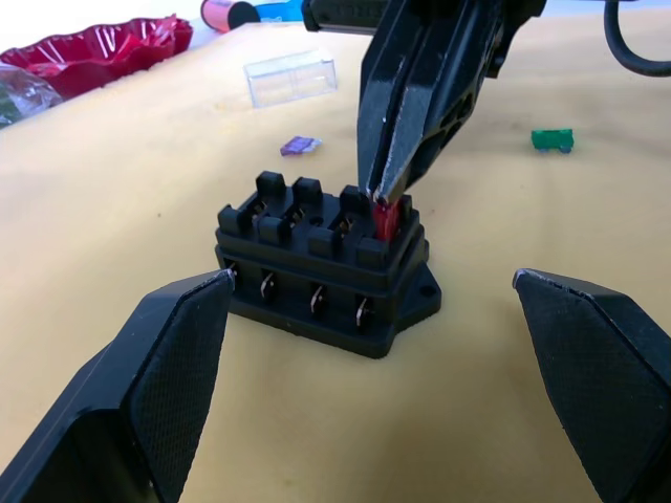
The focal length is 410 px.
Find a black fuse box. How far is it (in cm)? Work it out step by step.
Pixel: (316, 275)
Endpoints: (216, 246), (436, 284)
Span in pixels = sqrt((436 - 216)^2 + (284 - 246)^2) = 223 px
Physical span: about 7.6 cm
Distance from the camera = focal length * physical span / span in pixels = 410 * 7.6 / 223 = 14.0 cm
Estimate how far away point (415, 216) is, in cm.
13.1
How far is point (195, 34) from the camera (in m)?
0.670
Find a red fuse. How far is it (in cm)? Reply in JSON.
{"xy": [385, 214], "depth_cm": 11.9}
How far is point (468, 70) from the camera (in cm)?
10.9
